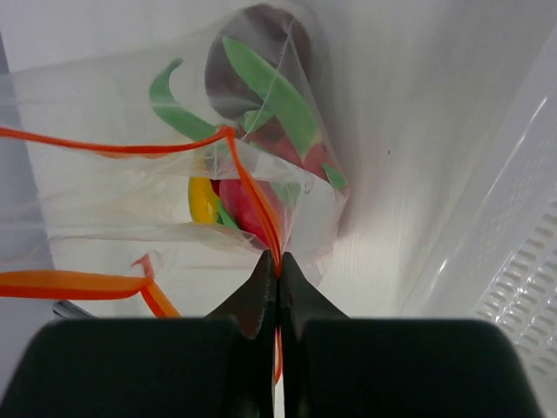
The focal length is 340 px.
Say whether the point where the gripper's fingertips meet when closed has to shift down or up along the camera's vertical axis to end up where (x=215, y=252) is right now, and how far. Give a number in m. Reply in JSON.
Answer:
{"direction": "down", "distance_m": 0.028}

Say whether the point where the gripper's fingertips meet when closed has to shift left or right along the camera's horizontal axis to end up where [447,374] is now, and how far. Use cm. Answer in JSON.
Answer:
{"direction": "right", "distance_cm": 1.7}

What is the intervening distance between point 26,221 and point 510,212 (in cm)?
74.2

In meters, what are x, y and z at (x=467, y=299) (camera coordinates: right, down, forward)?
(0.143, 0.066, 0.259)

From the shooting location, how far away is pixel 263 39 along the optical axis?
0.288 m

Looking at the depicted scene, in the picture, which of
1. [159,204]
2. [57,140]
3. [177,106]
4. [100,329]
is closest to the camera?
[100,329]

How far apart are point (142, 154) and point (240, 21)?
20.6 cm

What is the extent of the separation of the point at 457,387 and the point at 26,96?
2.280ft

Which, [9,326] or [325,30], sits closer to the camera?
[325,30]

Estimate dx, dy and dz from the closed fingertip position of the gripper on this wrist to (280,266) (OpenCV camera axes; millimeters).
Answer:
(1, -1, -29)

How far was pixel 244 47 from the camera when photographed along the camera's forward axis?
26.7 centimetres

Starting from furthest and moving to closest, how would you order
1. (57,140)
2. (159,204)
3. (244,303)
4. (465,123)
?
1. (57,140)
2. (159,204)
3. (465,123)
4. (244,303)

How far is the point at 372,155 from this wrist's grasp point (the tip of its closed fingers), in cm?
15.4

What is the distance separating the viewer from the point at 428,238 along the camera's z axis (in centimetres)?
26.3

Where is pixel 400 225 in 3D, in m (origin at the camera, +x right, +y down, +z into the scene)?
(0.095, 0.011, 0.273)

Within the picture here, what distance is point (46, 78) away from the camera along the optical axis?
0.494 m

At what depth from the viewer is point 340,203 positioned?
28.2 cm

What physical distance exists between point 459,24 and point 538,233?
0.476 feet

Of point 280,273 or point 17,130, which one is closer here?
point 280,273

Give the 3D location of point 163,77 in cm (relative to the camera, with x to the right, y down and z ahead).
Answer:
(-12.8, -14.7, 36.6)

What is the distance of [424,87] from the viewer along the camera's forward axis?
23.6 centimetres

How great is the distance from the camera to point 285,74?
0.921ft

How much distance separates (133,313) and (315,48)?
497 millimetres

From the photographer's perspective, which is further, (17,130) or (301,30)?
(17,130)

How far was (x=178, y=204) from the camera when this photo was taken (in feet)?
1.340

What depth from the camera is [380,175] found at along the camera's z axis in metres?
0.270
